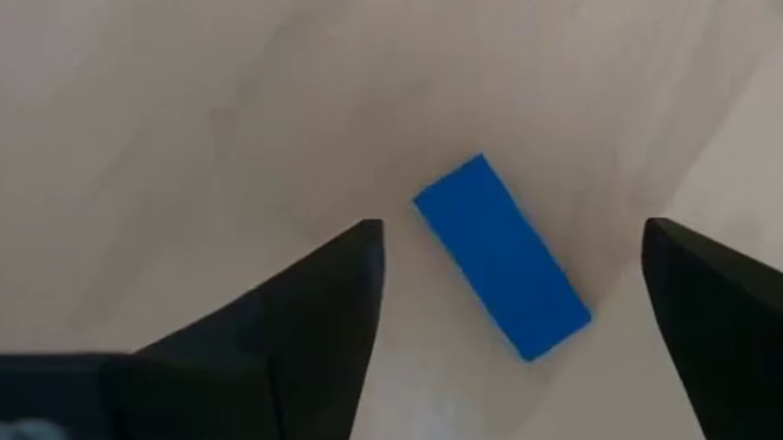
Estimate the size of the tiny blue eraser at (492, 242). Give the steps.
Actual size ≈ 4.7 cm
Edges: (446, 175), (559, 341)
Size in the image = √((559 − 446)² + (341 − 175)²) = 201 px
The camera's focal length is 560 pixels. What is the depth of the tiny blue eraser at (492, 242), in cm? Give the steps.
Distance from the camera = focal length × actual size ÷ size in the image = 560 × 4.7 ÷ 201 = 13.1 cm
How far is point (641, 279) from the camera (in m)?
0.135
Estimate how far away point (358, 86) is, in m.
0.134
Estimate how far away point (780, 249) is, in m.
0.136
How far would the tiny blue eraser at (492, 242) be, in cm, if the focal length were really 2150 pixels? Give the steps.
Distance from the camera = focal length × actual size ÷ size in the image = 2150 × 4.7 ÷ 201 = 50.3 cm
